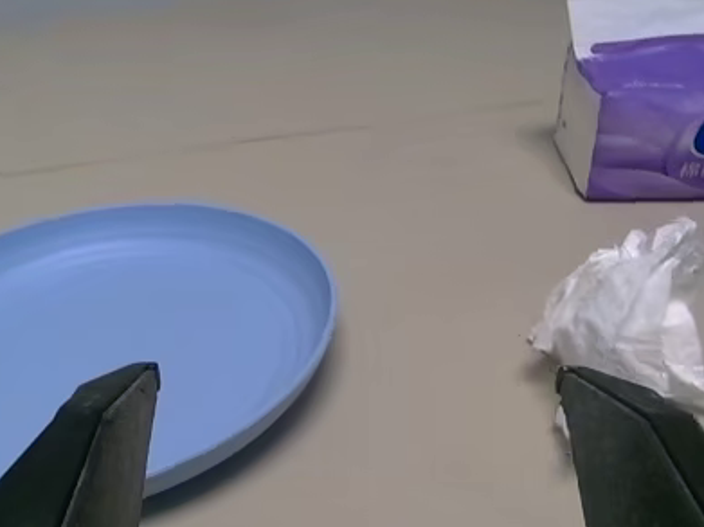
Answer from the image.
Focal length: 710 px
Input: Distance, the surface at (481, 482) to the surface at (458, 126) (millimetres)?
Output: 319
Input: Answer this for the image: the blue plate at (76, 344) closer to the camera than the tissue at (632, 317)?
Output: no
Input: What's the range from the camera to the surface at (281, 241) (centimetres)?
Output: 30.6
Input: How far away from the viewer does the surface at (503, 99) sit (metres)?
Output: 0.536
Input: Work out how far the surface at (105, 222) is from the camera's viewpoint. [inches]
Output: 13.4
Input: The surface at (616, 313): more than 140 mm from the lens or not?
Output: yes
